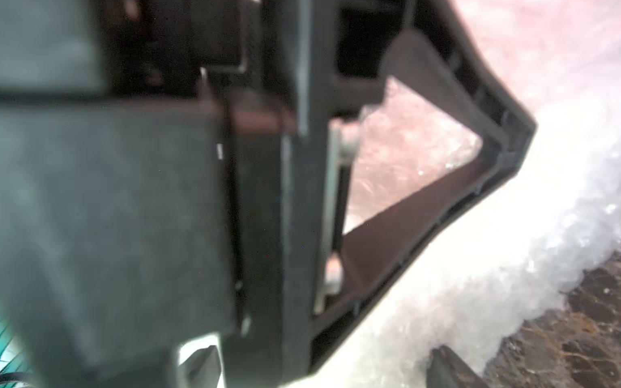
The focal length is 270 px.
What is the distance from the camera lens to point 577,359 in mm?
103

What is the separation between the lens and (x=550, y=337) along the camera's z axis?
0.357 ft

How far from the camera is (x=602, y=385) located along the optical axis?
0.097 metres

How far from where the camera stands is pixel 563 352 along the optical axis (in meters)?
0.106

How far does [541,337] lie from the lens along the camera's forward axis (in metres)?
0.111

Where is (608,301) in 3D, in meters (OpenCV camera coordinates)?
(0.117, 0.039, 0.102)

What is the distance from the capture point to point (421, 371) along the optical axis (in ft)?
0.333

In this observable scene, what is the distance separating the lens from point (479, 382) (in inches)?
2.72

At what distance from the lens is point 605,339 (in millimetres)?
100

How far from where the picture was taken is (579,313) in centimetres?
10.6
